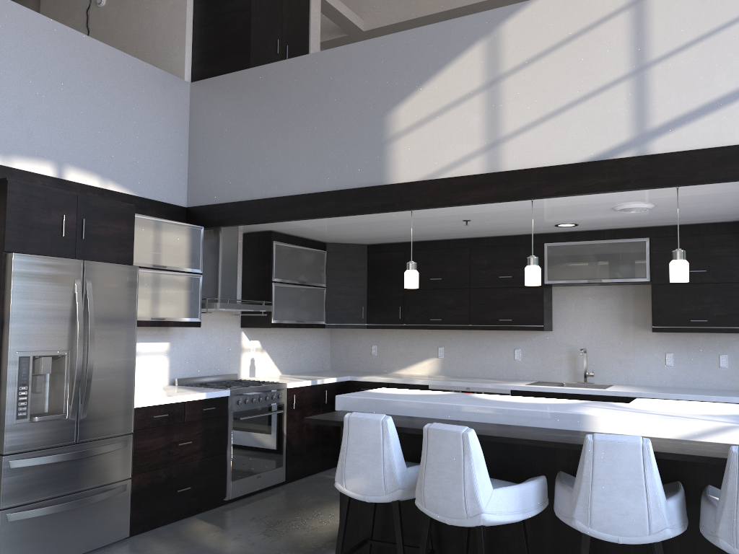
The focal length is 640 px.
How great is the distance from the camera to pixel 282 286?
6.10 metres

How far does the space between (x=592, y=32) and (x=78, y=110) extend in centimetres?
354

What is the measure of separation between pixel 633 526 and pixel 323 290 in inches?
177

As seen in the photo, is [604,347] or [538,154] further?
[604,347]

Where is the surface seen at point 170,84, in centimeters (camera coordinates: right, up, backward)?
(-167, 170, -538)

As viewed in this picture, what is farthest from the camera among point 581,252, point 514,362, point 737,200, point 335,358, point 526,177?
point 335,358

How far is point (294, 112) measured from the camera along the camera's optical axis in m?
5.00

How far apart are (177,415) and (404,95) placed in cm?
277

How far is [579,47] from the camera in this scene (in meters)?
3.94

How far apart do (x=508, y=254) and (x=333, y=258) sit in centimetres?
184

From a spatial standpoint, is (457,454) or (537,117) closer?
(457,454)

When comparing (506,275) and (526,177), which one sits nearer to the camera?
(526,177)

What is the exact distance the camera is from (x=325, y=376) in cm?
639

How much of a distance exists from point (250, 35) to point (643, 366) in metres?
4.50

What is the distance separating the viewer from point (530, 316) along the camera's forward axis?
5.99 meters

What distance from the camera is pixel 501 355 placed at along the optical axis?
6.45 m

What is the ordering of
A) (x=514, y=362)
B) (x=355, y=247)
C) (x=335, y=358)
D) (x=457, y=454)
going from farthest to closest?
(x=335, y=358) → (x=355, y=247) → (x=514, y=362) → (x=457, y=454)

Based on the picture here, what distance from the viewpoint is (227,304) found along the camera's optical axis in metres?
5.20

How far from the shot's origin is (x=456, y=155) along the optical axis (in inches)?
169

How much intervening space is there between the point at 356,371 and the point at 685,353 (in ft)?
10.9

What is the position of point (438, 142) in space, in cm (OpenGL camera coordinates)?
(47, 99, -437)

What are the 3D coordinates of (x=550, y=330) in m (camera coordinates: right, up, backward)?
(1.73, -0.42, -6.13)

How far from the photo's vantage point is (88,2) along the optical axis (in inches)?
248
